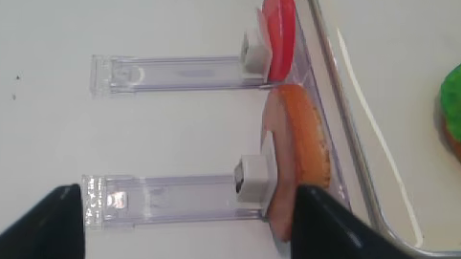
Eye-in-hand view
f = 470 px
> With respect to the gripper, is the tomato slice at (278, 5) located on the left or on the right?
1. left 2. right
2.
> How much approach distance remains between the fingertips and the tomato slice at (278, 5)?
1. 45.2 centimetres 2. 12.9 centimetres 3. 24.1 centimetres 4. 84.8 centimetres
3.
